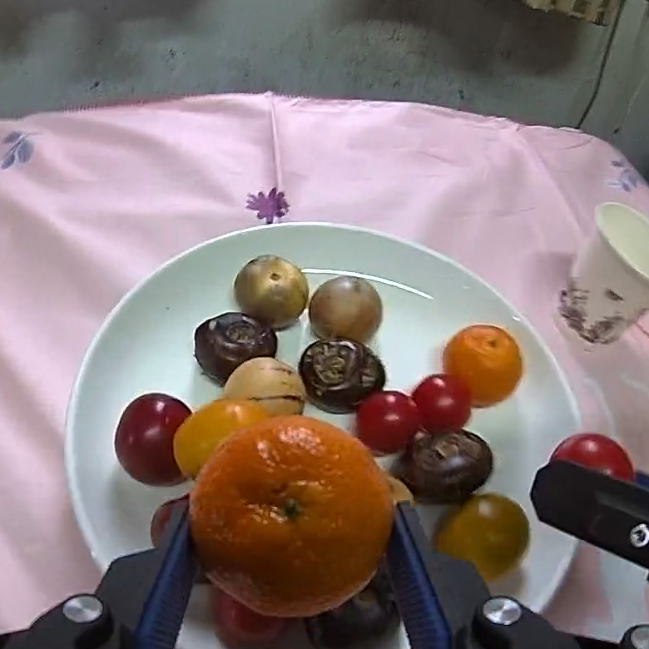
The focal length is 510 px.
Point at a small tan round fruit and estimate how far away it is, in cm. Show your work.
Position in the image: (265, 382)
Edges: (234, 372), (304, 398)
Size in pixels = sqrt((304 - 234)**2 + (398 - 372)**2) = 75 px
Physical size ~ 3.3 cm
Distance from the camera = focal length * physical size / size in pixels = 510 * 3.3 / 75 = 22.4 cm
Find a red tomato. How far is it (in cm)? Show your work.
Position in the image: (389, 415)
Edges: (364, 402), (410, 439)
Size in pixels = sqrt((410 - 364)**2 + (439 - 402)**2) = 59 px
Physical size ~ 2.8 cm
Distance from the camera = focal length * physical size / size in pixels = 510 * 2.8 / 59 = 24.2 cm
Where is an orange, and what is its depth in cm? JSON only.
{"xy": [292, 502], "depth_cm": 9.9}
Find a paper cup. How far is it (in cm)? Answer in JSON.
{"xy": [630, 265], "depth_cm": 24.0}
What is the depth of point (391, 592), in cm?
19.2
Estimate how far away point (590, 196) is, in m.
0.40
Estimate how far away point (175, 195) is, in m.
0.34
